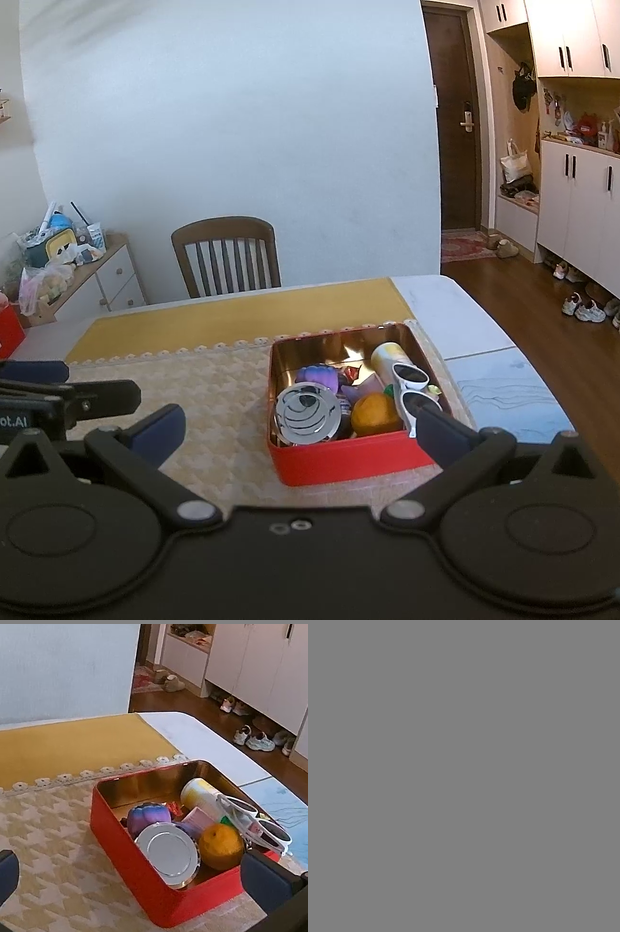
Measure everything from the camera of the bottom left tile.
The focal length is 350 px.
**Question:** What's the range from the camera to the spot at x=108, y=657 (centimeters)? Round it. Reply in plain English.
**Answer:** Depth: 137 cm.

**Question:** the purple squishy toy at x=148, y=818 further than 100 cm from cam
**Answer:** No

**Question:** What's the camera depth reading for the spot at x=287, y=627 (centimeters)? Round it. Reply in plain English.
**Answer:** Around 201 cm.

**Question:** Estimate the distance between the camera and the red tin box at x=172, y=907. (in centimeters) Round it. Reply in plain English.
**Answer:** 31 cm or so.

**Question:** Depth of the pale cylinder at x=198, y=792 from the viewer (centimeters)? Round it. Reply in plain English.
**Answer:** 46 cm.

**Question:** Camera-to-silver round lid at x=168, y=852 range (centimeters)? Round it. Reply in plain English.
**Answer:** Estimated at 36 cm.

**Question:** Is the spot at x=141, y=682 more than 690 cm from where the picture was taken?
**Answer:** No

**Question:** What's the camera's distance to the spot at x=287, y=663 (centimeters)? Round it. Reply in plain English.
**Answer:** Roughly 208 cm from the viewpoint.

